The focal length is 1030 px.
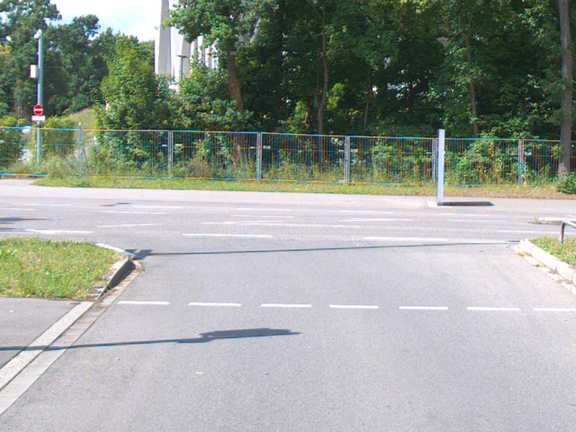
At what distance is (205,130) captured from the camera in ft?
146

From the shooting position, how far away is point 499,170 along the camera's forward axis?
137 feet

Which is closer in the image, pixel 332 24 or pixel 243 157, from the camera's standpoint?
pixel 243 157

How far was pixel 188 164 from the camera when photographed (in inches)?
1682

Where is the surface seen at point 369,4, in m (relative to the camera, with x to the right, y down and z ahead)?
(3.26, -8.17, 41.59)

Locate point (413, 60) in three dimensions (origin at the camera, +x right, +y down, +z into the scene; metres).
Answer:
(5.56, -6.61, 45.61)

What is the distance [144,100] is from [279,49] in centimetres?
664

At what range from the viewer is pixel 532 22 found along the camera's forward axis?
40929mm

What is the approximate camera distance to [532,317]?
9.69m

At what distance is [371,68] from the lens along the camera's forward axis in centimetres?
4533

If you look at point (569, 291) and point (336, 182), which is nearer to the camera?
point (569, 291)

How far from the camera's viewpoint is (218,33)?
41.0 meters

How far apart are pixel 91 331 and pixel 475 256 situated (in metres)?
7.28

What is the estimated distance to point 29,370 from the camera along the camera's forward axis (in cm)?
737

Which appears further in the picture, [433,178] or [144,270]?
[433,178]

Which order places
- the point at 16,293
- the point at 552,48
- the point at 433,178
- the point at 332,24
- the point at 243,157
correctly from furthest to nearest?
the point at 332,24, the point at 243,157, the point at 433,178, the point at 552,48, the point at 16,293

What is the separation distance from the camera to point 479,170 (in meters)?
41.5

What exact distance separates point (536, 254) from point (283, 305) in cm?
576

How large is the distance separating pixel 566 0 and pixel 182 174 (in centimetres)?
1637

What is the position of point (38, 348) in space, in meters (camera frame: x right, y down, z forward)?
(-1.87, 0.95, 8.20)

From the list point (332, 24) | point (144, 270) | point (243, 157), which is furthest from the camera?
point (332, 24)

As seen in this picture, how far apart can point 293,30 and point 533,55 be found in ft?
44.0

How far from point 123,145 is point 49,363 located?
120ft
